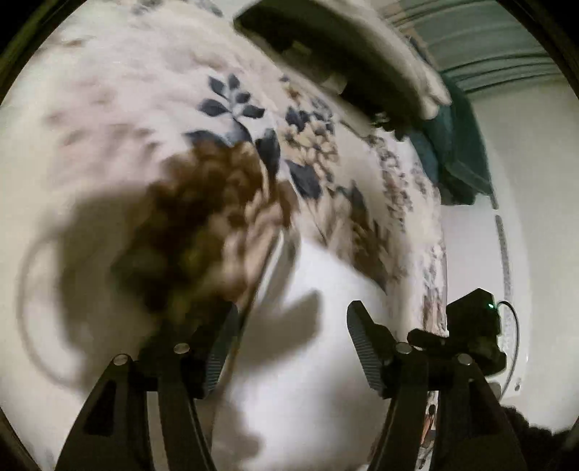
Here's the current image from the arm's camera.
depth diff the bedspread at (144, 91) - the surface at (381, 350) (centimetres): 2.6
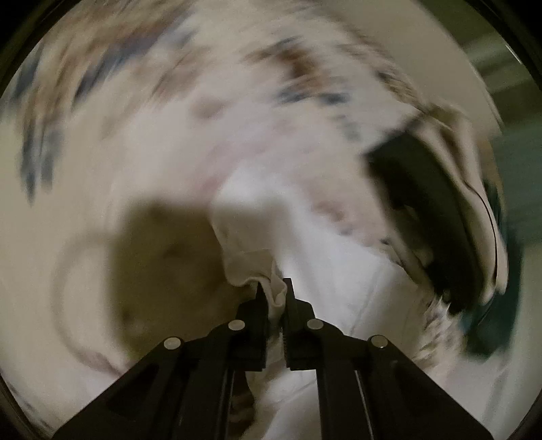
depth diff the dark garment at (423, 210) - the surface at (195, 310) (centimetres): 8.5
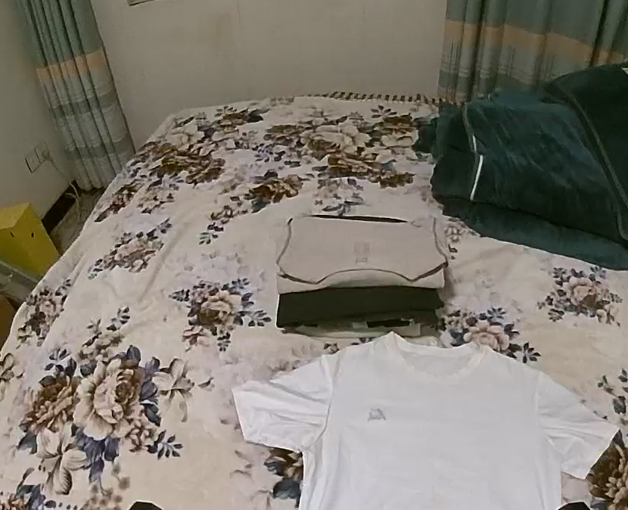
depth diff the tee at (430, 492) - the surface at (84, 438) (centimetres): -12.4
